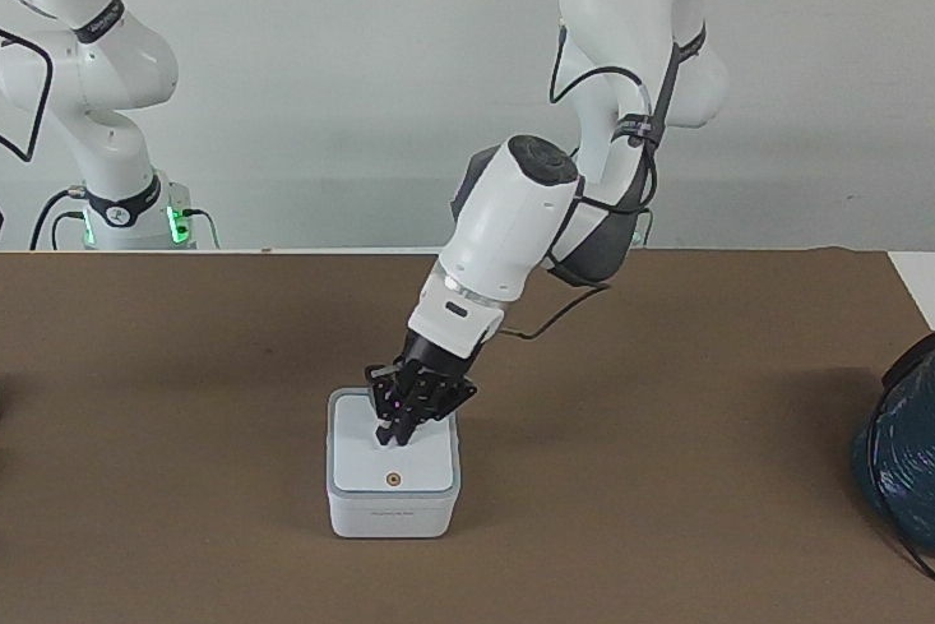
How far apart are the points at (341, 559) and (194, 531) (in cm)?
18.3
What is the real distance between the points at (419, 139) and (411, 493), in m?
1.21
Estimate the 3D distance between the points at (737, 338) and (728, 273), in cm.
13.2
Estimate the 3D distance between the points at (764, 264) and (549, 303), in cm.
36.6
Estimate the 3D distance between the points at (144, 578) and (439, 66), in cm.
127.2
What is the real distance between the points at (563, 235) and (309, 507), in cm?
44.8
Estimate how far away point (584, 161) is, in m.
1.26
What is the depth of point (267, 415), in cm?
105.5
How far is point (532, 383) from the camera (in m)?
1.10
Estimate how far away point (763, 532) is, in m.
0.97
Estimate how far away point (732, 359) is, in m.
1.13
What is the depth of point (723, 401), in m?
1.08
